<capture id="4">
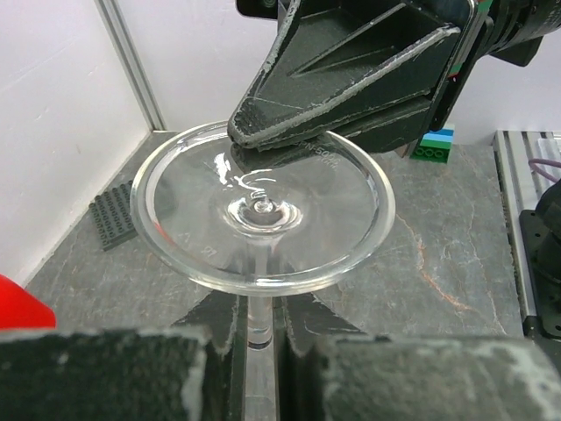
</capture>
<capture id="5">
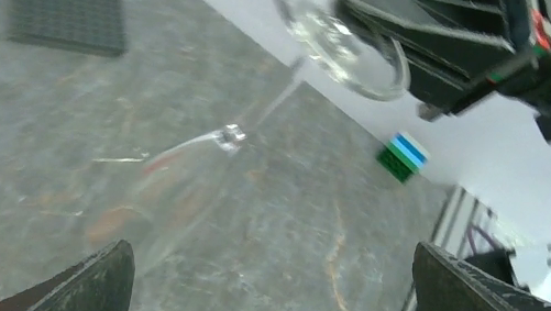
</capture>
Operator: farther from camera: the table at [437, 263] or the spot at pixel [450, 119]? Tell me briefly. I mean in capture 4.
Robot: Farther: the spot at pixel [450, 119]
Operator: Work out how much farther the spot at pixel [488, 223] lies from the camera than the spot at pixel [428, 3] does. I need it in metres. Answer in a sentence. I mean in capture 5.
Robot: My estimate is 0.59 meters.
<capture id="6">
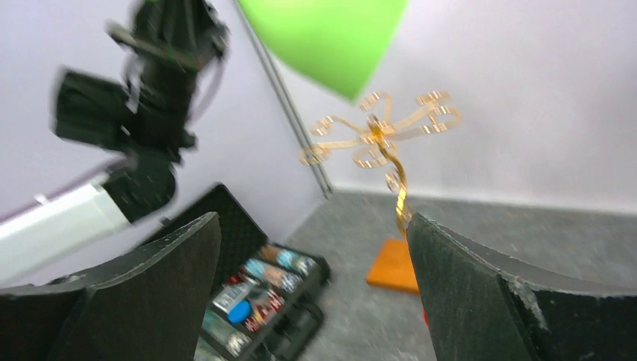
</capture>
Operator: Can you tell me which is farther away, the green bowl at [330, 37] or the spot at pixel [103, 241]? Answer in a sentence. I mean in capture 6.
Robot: The spot at pixel [103, 241] is more distant.
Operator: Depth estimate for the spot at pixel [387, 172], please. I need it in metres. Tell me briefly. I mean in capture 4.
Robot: Somewhere near 0.67 meters.
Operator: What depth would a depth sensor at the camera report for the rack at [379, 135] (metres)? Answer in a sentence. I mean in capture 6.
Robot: That's 0.49 meters.
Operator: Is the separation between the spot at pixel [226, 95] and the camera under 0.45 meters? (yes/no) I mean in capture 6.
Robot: No.
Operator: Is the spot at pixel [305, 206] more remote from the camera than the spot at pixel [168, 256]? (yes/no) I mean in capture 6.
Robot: Yes.
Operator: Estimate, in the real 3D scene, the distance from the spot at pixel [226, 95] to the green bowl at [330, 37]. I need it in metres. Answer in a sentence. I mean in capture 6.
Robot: My estimate is 0.74 meters.
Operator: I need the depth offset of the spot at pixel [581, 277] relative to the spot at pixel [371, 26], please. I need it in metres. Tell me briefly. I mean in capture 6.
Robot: Roughly 0.33 meters farther from the camera.
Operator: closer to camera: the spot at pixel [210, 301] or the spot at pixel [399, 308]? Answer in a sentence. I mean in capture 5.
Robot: That would be the spot at pixel [210, 301].
